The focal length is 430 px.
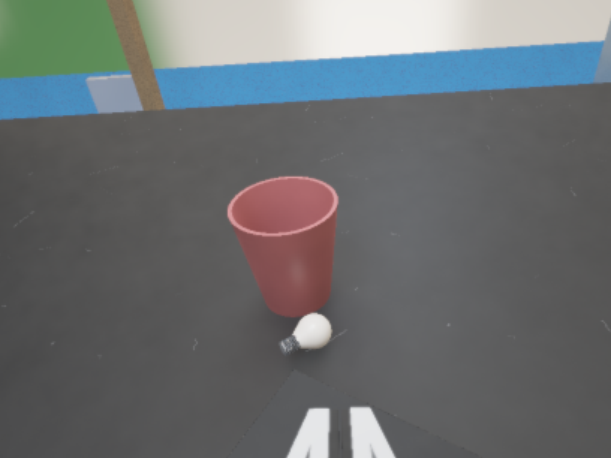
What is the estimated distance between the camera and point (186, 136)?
0.713 meters

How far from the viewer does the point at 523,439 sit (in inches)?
10.17

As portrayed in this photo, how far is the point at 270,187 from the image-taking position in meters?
0.369

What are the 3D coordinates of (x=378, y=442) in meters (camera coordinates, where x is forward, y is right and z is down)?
(0.087, 0.015, 0.043)

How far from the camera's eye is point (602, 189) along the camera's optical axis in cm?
46.8

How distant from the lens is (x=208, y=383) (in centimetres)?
32.3

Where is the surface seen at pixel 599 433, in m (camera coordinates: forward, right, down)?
(0.254, 0.183, 0.127)

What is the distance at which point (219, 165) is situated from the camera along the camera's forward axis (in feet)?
2.024

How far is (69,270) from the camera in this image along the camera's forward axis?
1.494ft

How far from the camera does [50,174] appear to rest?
0.646m

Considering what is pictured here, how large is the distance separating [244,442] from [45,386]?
200 millimetres
